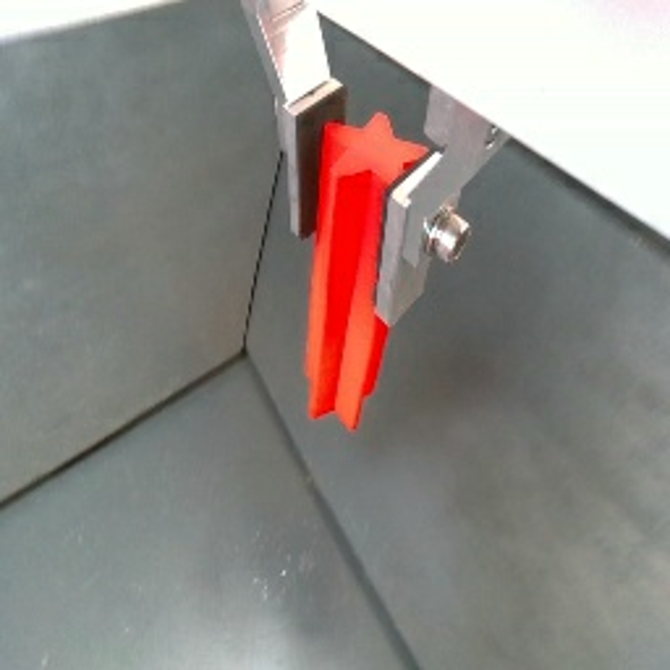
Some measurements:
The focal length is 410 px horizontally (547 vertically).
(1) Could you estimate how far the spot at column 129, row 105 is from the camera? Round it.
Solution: Approximately 12 inches
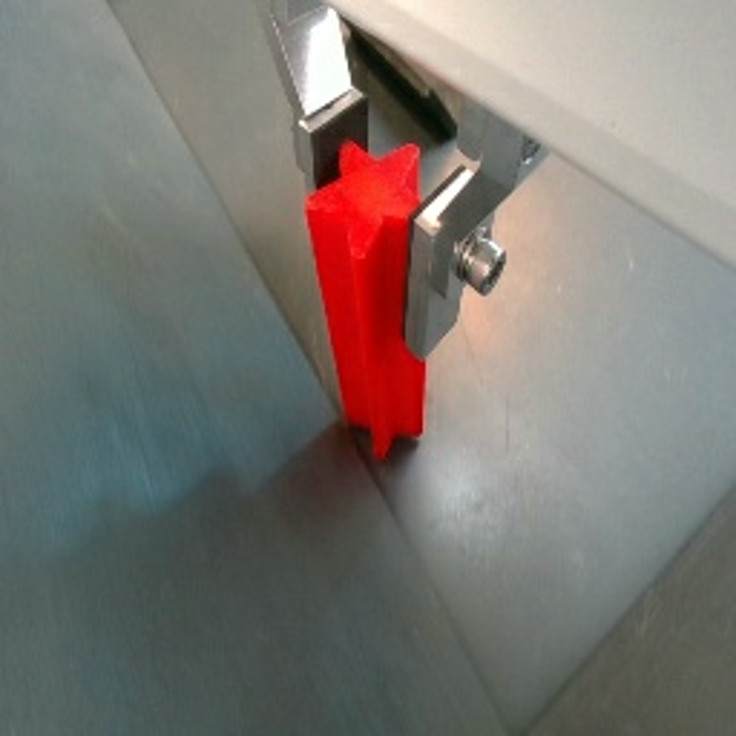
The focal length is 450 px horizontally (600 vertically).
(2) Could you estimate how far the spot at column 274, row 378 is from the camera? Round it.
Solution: Approximately 7 inches
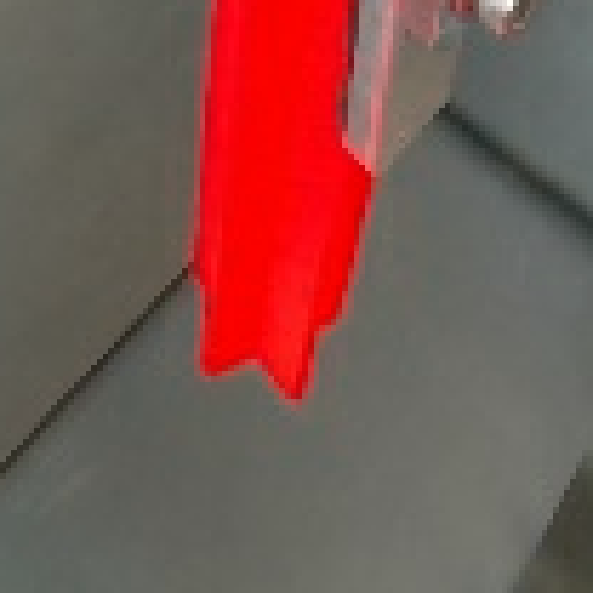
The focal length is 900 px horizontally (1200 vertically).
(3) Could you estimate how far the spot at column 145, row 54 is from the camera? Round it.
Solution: Approximately 18 inches
